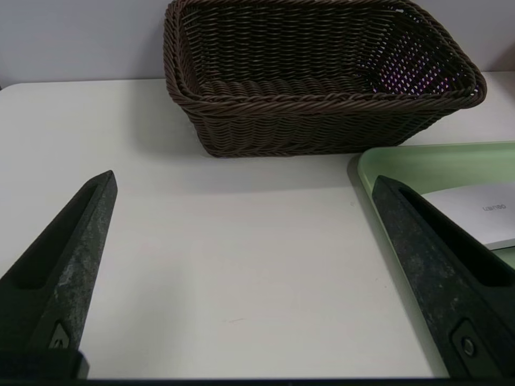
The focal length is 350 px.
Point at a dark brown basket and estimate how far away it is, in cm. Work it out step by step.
Pixel: (319, 112)
Endpoints: (165, 78), (484, 78)
Apparent size = 484 − 165 = 319 px
True size ≈ 29.4 cm
Depth = focal length × true size ÷ apparent size = 350 × 29.4 ÷ 319 = 32.3 cm
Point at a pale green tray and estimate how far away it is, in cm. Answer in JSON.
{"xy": [453, 160], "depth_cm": 38.7}
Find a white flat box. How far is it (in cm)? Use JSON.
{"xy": [495, 212], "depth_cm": 30.2}
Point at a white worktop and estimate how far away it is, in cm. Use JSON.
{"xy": [217, 258], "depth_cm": 30.7}
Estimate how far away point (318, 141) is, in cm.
36.5
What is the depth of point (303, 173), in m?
0.374
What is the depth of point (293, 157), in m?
0.389
